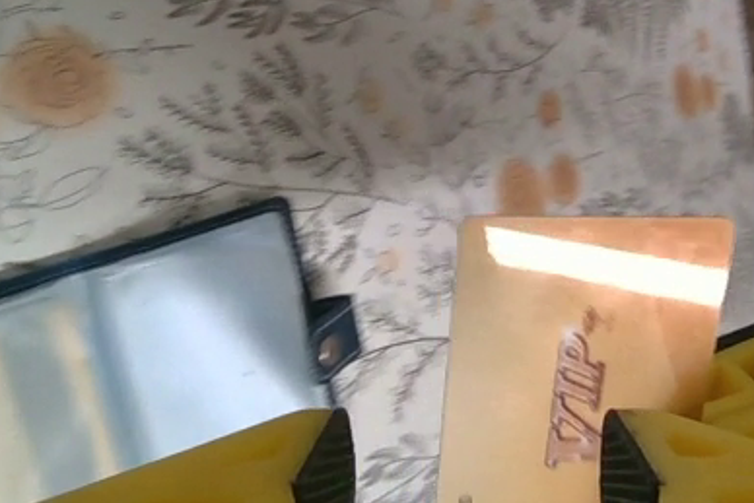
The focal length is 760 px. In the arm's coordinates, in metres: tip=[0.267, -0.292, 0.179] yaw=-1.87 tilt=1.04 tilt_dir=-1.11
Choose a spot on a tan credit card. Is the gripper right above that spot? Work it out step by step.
Tan credit card: at (583, 315)
Where the gripper would land: (2, 379)
Gap right in the image ≈ 0.045 m
Gap up in the image ≈ 0.015 m
Image right, in the arm's axes = (cos(yaw), sin(yaw)) = (cos(-1.87), sin(-1.87)) = (-0.295, -0.956)
Image up, in the arm's axes = (-sin(yaw), cos(yaw)) = (0.956, -0.295)
Move = gap right × image right + gap up × image up = 0.045 × (-0.295, -0.956) + 0.015 × (0.956, -0.295) = (0.001, -0.047) m
New position = tip + move = (0.267, -0.292) + (0.001, -0.047) = (0.268, -0.339) m
Length of the move = √(0.001² + (-0.047)²) = 0.047 m
Lined up (within 0.02 m)? 0.047 ≥ 0.02, so no
